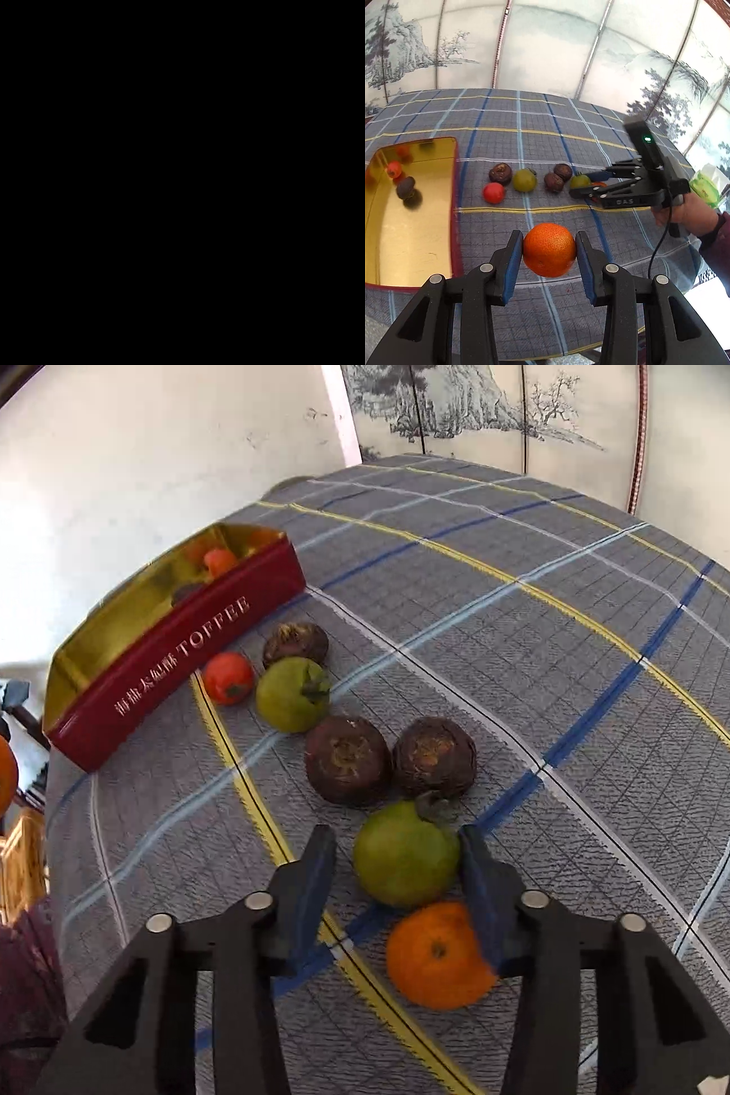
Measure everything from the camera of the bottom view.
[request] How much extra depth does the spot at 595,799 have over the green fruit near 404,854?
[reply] About 2.3 cm.
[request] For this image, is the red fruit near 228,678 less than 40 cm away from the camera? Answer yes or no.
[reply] Yes.
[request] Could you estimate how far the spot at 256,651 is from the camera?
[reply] About 22.1 cm.
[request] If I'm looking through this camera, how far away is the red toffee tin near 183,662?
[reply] About 21.7 cm.
